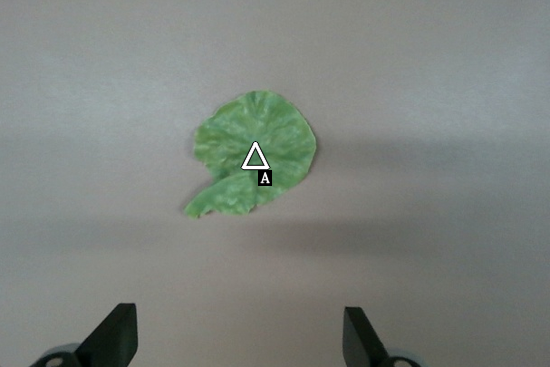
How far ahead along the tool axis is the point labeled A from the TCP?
Roughly 19.2 cm

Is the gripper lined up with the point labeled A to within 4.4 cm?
No

